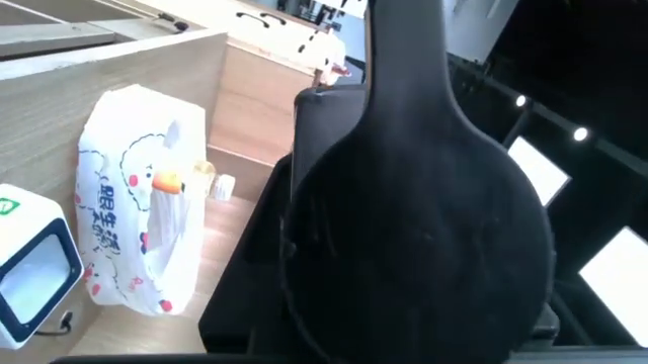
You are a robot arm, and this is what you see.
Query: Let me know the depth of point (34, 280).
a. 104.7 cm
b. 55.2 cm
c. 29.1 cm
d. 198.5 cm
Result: c
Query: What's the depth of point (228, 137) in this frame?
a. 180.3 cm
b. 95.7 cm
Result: b
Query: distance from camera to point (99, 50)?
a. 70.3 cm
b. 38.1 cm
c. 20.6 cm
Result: b
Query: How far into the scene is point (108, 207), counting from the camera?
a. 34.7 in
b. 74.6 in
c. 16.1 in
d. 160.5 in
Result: c
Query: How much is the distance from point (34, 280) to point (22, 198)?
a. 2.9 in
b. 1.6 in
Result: a
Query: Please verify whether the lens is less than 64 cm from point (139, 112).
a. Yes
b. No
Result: a
